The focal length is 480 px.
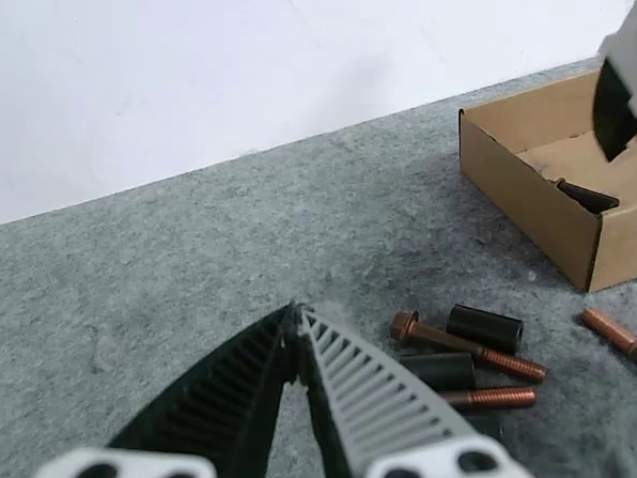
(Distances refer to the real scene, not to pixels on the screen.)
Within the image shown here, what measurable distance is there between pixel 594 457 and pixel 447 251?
0.14m

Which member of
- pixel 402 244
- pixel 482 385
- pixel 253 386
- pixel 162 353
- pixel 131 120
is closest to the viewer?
pixel 253 386

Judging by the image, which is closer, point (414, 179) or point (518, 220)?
point (518, 220)

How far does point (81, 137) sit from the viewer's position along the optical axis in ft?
1.37

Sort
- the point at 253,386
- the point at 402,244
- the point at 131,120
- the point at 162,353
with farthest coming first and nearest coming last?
the point at 131,120 > the point at 402,244 > the point at 162,353 > the point at 253,386

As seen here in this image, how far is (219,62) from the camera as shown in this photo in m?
0.41

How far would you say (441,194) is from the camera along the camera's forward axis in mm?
349

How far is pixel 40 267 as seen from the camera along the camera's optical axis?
0.37m

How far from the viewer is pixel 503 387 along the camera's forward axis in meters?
0.21

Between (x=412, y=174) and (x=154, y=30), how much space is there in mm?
233

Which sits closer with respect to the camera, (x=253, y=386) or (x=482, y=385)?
(x=253, y=386)

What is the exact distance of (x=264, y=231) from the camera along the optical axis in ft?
1.16

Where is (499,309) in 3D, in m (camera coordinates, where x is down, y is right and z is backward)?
(0.038, 0.097, -0.256)

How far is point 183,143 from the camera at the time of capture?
441 millimetres

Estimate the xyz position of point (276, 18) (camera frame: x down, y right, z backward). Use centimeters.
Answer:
(-18.2, -3.5, -40.2)

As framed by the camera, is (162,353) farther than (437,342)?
Yes

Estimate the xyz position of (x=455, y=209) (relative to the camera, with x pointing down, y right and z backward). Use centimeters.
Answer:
(-2.1, 9.5, -33.2)

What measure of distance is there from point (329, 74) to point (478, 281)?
0.25 meters

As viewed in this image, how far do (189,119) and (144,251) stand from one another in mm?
134

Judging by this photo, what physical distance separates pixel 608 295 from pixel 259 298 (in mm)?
194

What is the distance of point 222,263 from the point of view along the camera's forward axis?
1.094ft

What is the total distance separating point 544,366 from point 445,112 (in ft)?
0.95

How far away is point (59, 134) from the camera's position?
0.41 metres
